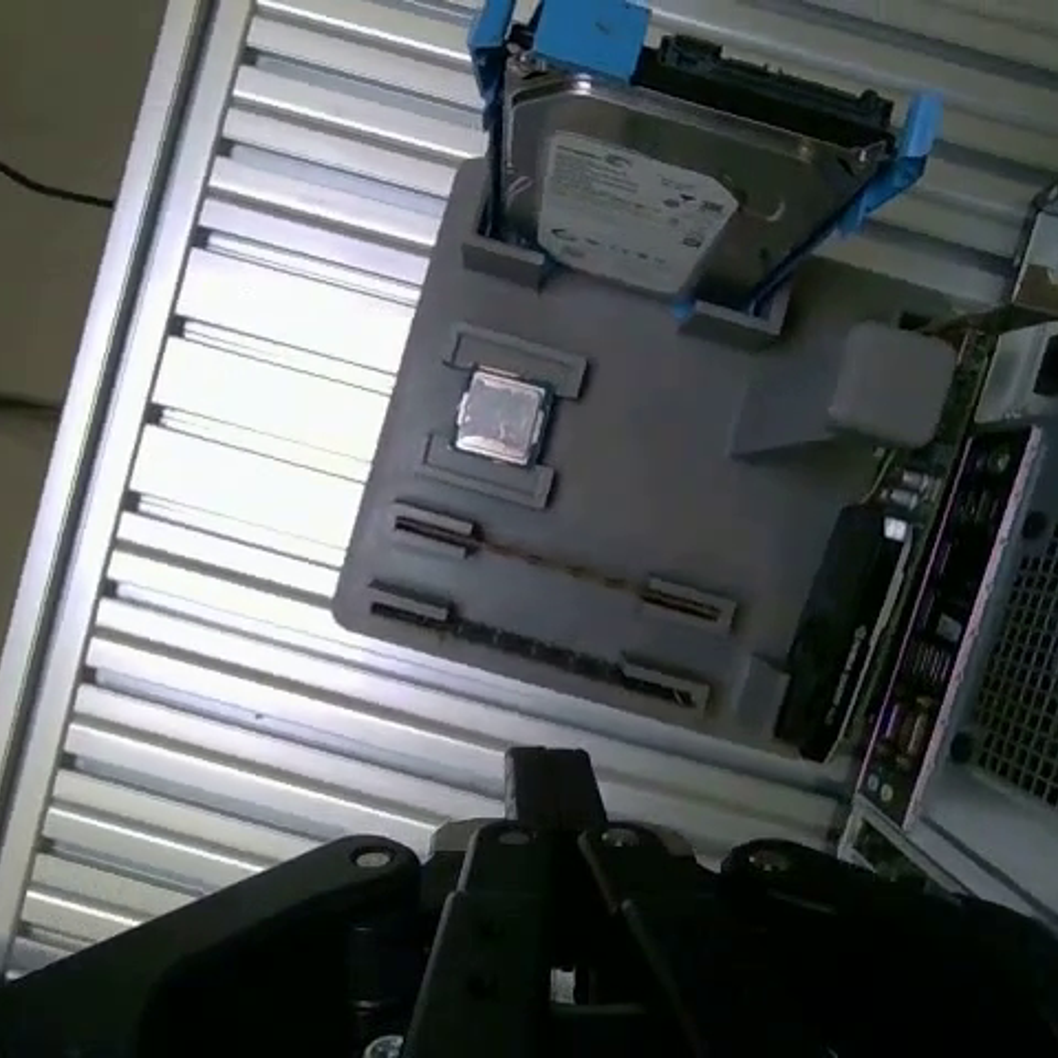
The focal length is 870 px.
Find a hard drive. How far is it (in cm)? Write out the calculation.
Position in the image: (677, 181)
Edge pixels: (501, 115), (839, 215)
Size in the image = sqrt((839 - 501)**2 + (215 - 115)**2) = 352 px
Physical size ~ 10.0 cm
Depth = focal length * physical size / size in the image = 870 * 10.0 / 352 = 24.7 cm
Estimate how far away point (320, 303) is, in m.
0.372
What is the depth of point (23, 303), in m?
1.177
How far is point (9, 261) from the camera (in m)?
1.175
